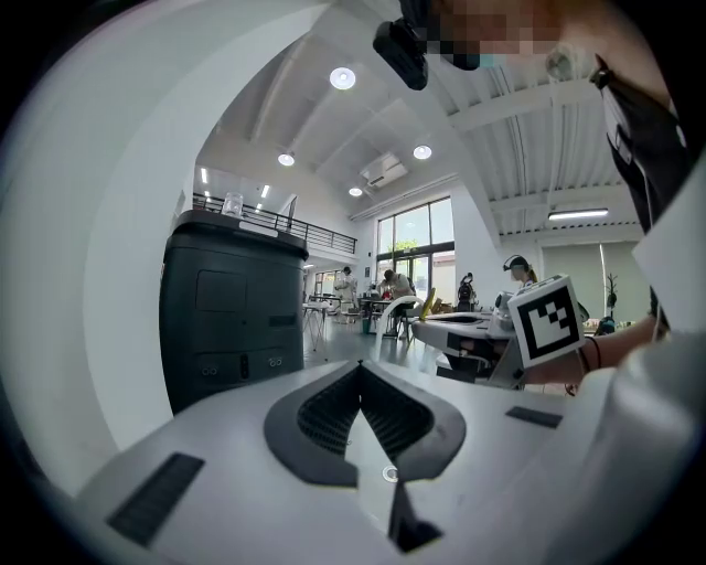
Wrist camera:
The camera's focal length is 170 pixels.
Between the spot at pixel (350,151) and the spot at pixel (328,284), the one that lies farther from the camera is the spot at pixel (328,284).
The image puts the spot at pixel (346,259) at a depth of 21.7 feet.
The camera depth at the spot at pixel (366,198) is 20.9 feet.
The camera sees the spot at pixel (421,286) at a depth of 17.0 feet.
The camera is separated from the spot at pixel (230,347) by 1.4 feet.
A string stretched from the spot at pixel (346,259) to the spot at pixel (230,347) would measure 20.6 feet.
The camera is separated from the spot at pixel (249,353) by 1.6 feet.
